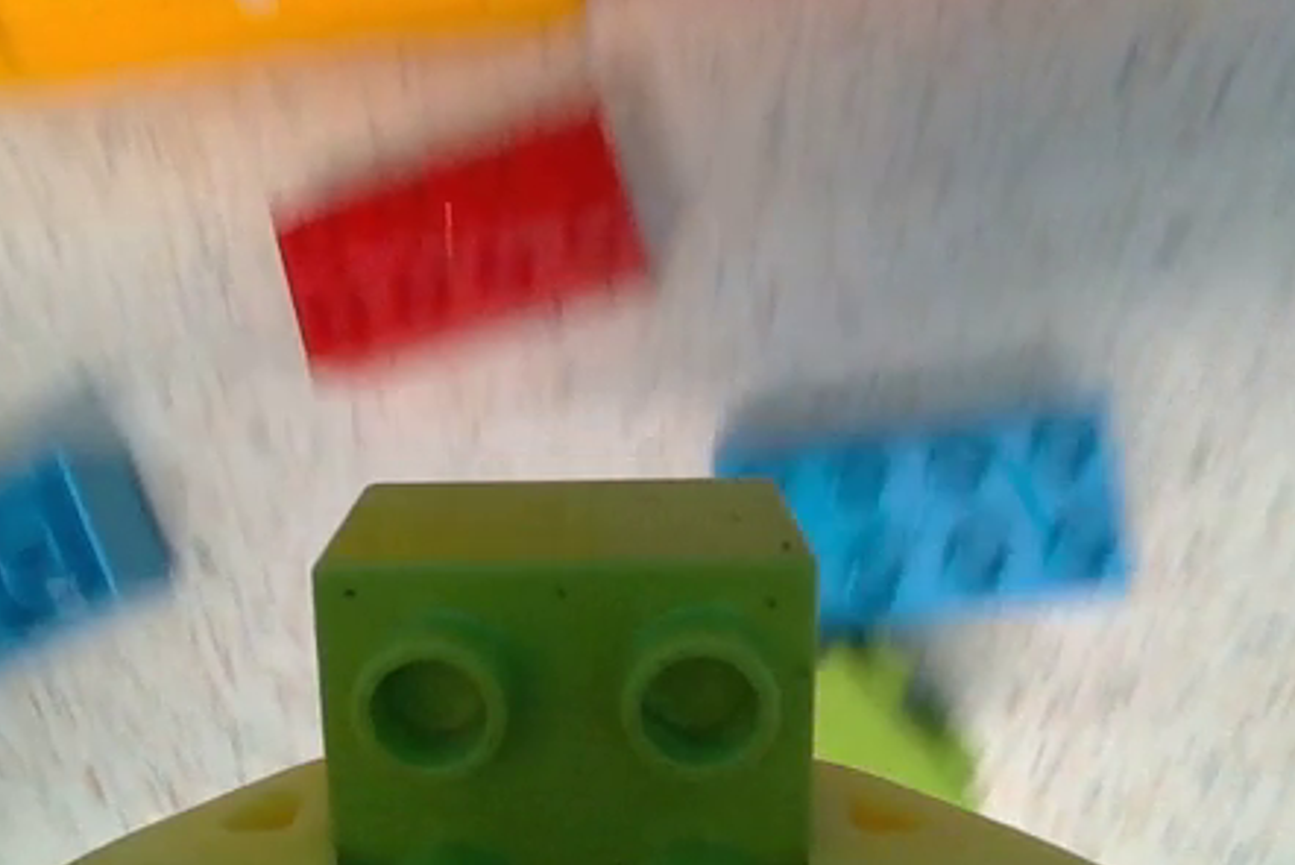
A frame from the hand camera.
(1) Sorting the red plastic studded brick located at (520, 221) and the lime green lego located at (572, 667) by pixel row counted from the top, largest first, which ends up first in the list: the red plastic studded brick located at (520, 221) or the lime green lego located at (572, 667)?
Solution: The lime green lego
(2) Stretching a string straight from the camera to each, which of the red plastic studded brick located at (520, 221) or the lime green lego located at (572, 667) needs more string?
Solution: The red plastic studded brick
